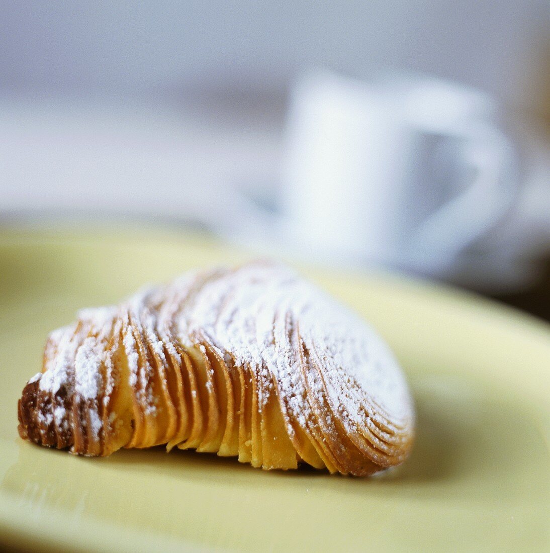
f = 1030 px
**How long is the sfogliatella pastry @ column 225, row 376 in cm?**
8.8 cm

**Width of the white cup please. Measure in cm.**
7.2 cm

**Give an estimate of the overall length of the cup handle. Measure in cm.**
5.8 cm

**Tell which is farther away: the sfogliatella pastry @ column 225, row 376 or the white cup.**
the white cup

